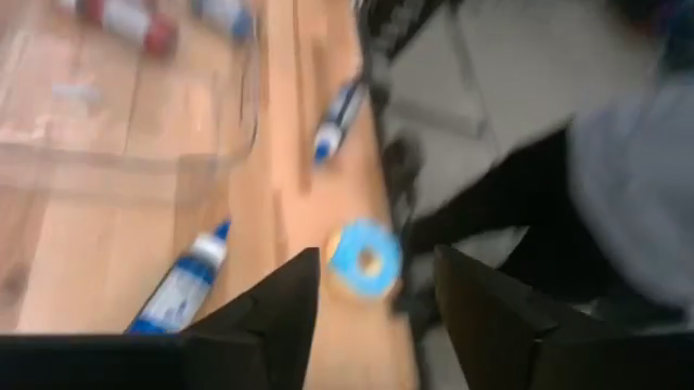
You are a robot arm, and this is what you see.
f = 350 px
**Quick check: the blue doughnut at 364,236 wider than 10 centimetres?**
no

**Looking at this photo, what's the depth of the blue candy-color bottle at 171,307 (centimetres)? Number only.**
25.0

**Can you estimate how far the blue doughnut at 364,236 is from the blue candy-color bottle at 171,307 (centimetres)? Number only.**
18.9

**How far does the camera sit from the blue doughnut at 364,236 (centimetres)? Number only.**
36.7

